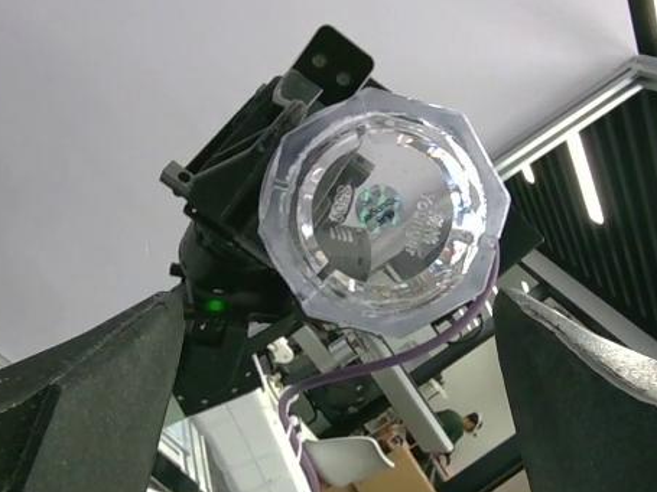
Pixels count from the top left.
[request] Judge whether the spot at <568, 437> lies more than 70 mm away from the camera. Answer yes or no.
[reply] Yes.
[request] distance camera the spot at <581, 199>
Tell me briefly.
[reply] About 3695 mm from the camera.
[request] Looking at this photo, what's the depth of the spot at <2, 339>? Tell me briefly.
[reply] Roughly 694 mm from the viewpoint.
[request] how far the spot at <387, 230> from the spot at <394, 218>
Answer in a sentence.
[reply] It's about 4 mm.
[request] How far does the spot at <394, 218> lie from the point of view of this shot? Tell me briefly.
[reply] 151 mm.
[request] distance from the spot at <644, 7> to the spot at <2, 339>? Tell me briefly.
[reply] Close to 2474 mm.
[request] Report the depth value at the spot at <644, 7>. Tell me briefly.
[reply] About 2187 mm.
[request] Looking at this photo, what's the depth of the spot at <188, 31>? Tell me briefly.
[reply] 590 mm, roughly.
